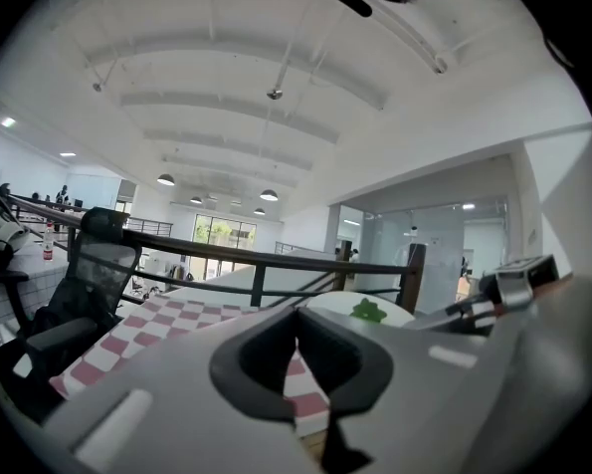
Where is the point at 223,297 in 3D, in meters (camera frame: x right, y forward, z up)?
(-1.137, 2.135, -0.957)

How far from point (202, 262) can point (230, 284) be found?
14.659 ft

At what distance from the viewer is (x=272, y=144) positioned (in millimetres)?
4395

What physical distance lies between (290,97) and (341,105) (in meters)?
1.17

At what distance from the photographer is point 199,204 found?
6238 mm

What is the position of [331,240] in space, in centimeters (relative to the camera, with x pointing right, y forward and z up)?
(113.1, 467.2, -11.2)

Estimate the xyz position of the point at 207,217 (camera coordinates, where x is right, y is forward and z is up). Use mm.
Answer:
(-3997, 6135, 869)

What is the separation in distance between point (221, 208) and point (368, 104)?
6.53 m

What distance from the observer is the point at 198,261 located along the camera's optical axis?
224.03 inches

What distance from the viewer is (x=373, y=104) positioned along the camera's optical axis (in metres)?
2.19

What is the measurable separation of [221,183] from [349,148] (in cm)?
550.1

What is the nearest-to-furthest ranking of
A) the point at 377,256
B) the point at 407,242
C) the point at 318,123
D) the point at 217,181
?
1. the point at 318,123
2. the point at 407,242
3. the point at 377,256
4. the point at 217,181

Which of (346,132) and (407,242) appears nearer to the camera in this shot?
(346,132)

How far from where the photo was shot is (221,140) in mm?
4223

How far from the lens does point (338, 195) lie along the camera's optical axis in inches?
142.34

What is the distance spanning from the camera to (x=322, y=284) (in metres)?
3.21

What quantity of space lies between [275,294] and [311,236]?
432.1 centimetres

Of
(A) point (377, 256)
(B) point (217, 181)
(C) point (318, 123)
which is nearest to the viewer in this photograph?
(C) point (318, 123)

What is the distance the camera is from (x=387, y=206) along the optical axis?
483.5 cm

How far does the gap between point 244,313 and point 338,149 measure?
14.611ft

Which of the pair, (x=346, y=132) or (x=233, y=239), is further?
(x=233, y=239)

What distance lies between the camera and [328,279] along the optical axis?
10.792ft
